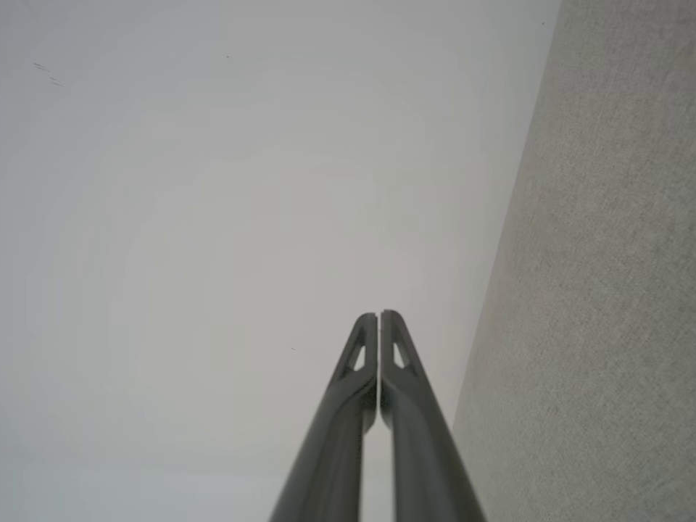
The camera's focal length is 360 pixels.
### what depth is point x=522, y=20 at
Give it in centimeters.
43.5 cm

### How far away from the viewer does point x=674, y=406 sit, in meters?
0.149 m

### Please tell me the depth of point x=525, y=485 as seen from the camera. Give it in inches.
11.6 in

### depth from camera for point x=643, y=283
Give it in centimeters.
17.0 cm

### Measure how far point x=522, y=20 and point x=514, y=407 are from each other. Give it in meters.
0.463 m

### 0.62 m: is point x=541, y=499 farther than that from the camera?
no

